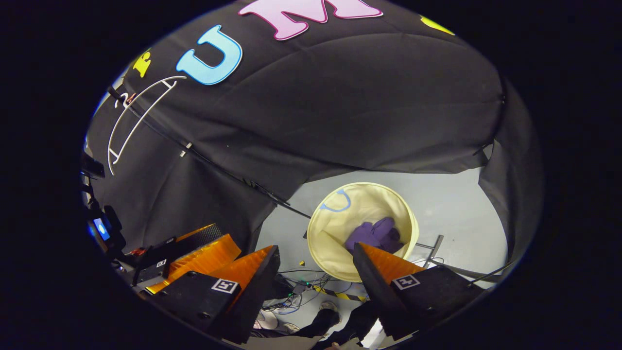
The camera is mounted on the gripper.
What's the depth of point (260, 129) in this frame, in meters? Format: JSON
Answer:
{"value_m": 0.676}
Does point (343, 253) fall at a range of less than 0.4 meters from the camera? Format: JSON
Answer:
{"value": false}
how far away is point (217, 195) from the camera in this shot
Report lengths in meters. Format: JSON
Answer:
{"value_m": 0.961}
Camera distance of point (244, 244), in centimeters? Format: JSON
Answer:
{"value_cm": 134.6}
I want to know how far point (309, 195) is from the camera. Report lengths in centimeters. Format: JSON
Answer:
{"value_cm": 123.4}
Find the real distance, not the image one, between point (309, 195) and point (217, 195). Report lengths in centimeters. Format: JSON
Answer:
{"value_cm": 70.4}
